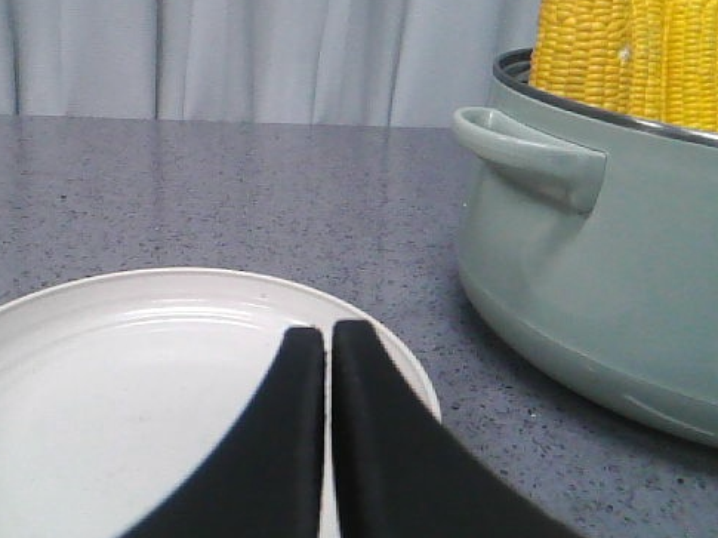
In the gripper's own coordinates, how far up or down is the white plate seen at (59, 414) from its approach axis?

Down by 11.6 centimetres

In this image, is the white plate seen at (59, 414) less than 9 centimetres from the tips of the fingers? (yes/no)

No

